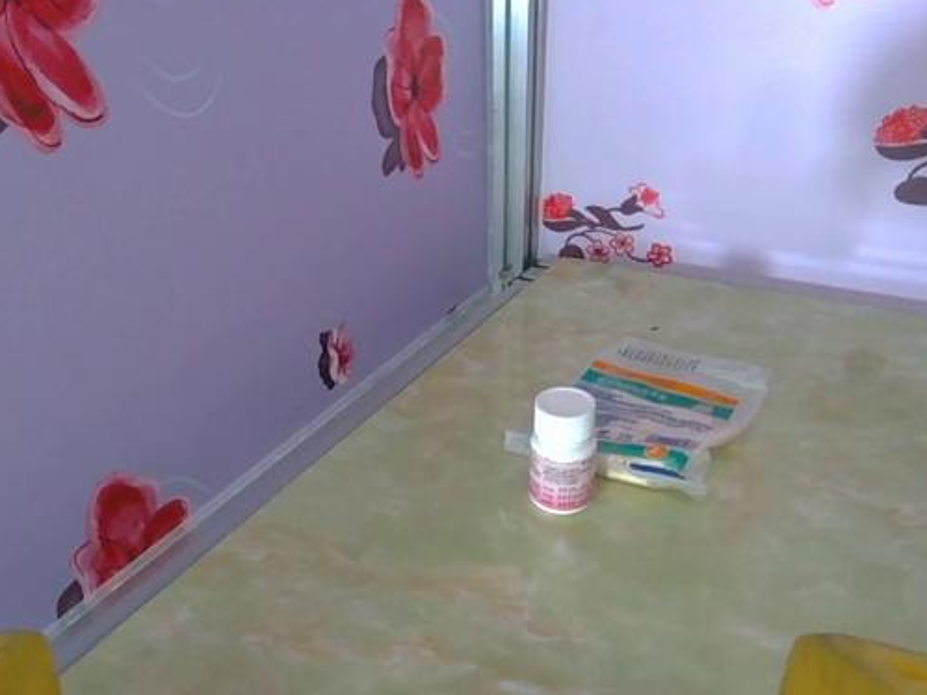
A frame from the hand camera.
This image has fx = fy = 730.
How far in front of the tool tip does the flat packet @ (660, 400) sit along the tool axis, ignoring sideways offset? Use inches. Roughly is fine.
Answer:
11 inches
Please estimate how far the small white bottle @ (561, 450) lies ahead of the gripper tips along its pointing axis. Use inches. Roughly is fine.
Answer:
7 inches
In this wrist-cam shot, is the flat packet @ (660, 400) on the left or the right side of the fingers?
Answer:
right
In this wrist-cam shot, is the small white bottle @ (561, 450) right of the fingers? Yes or no?
Answer:
yes
